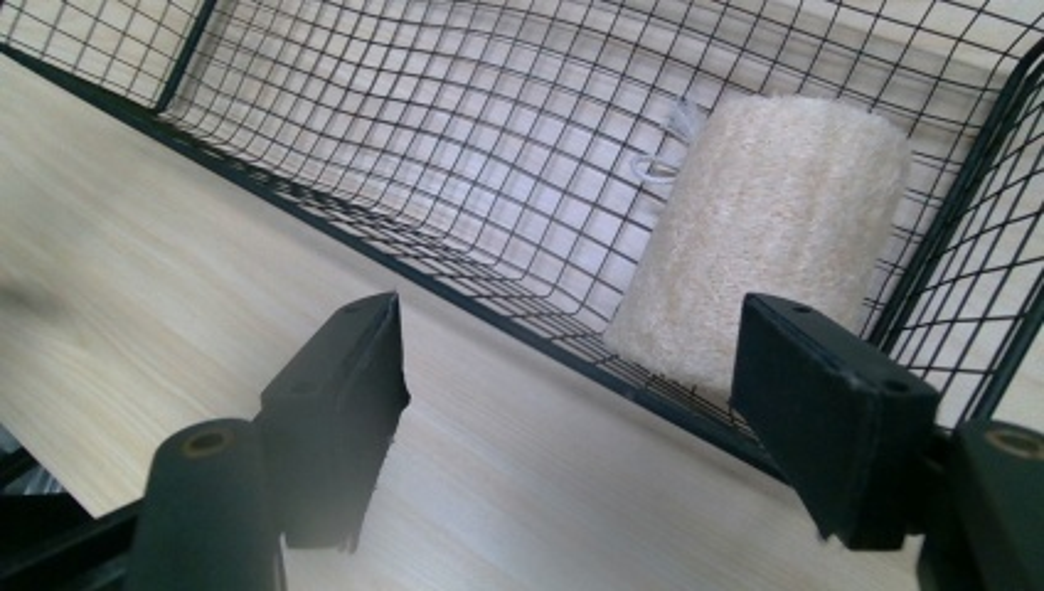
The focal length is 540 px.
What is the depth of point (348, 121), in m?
0.26
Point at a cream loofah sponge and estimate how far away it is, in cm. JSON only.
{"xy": [774, 225], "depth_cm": 13.1}
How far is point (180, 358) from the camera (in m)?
0.28
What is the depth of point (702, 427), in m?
0.11
